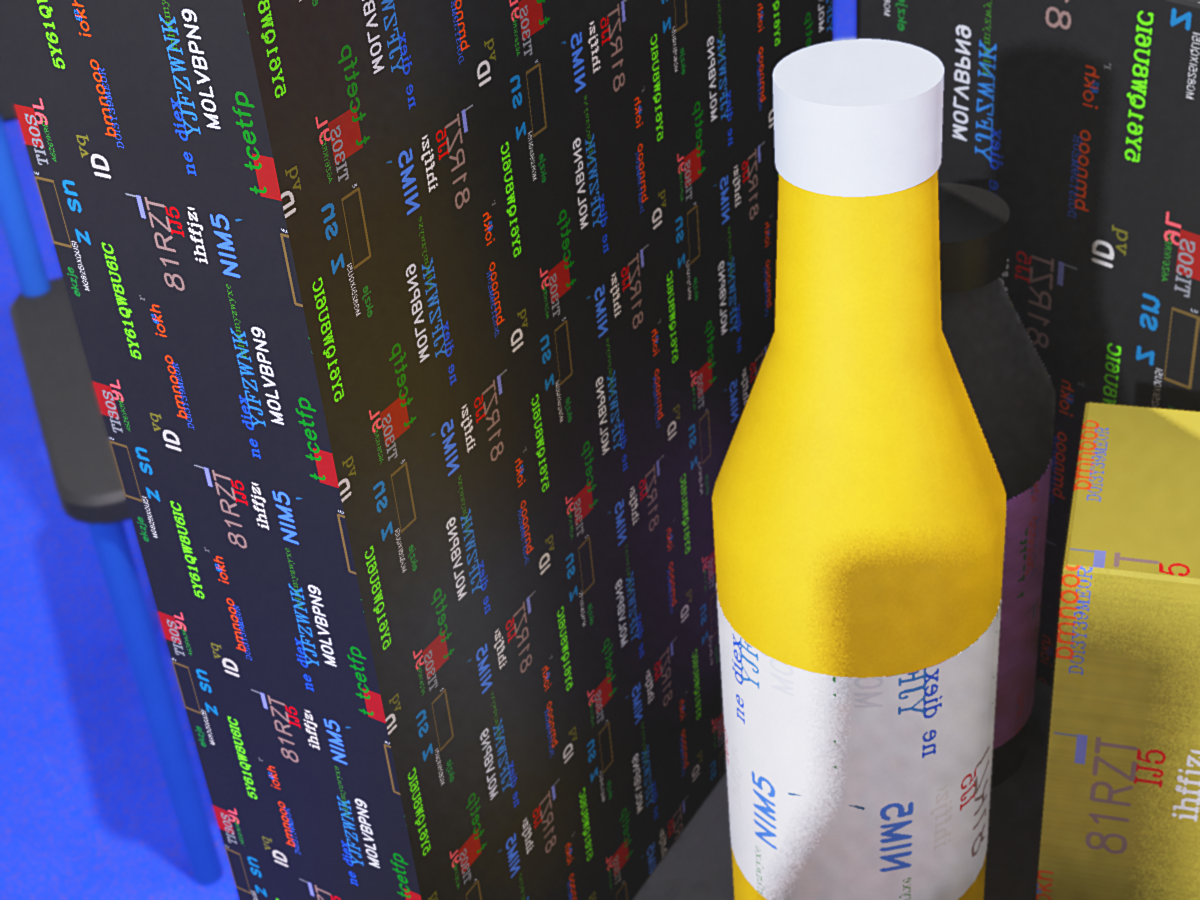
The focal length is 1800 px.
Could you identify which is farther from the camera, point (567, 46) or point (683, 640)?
point (683, 640)

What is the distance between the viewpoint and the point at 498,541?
14.28 inches

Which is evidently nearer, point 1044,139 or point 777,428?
point 777,428

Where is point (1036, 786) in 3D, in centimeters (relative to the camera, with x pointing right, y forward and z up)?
(11.8, 48.7, -9.1)

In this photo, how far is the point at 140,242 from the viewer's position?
30.5 cm

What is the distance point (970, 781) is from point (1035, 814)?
0.101 m

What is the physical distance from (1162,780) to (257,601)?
0.634 feet

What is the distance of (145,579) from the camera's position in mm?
2132

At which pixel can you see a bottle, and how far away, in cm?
(858, 517), 34.3 cm

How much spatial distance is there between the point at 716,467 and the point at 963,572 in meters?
0.106

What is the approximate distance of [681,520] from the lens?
1.430 ft

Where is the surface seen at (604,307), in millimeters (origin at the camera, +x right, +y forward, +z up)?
(1, 378, 30)

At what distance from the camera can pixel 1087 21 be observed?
409 mm

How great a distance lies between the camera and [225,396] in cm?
31.5

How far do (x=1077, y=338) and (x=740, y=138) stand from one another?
105 mm

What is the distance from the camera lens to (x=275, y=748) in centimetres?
36.9

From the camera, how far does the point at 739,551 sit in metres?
0.359

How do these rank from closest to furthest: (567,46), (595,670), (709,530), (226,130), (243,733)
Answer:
1. (226,130)
2. (567,46)
3. (243,733)
4. (595,670)
5. (709,530)
